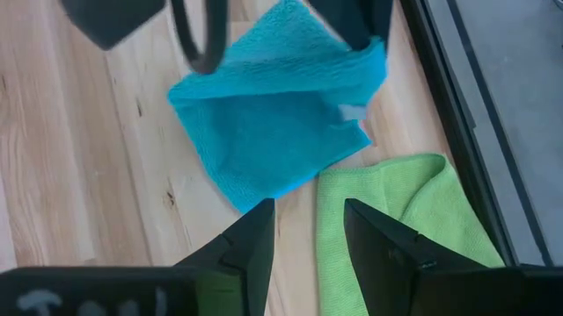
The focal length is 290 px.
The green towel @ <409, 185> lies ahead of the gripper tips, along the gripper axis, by 16.8 centimeters.
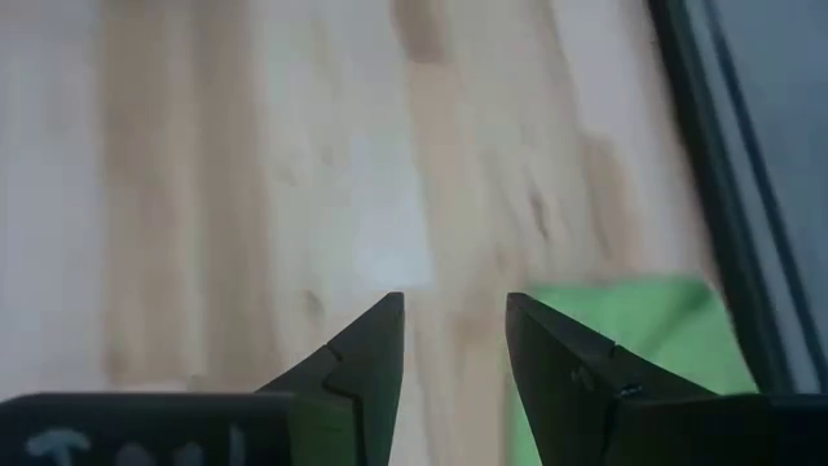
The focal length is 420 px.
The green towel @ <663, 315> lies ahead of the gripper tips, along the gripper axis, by 15.7 centimeters.
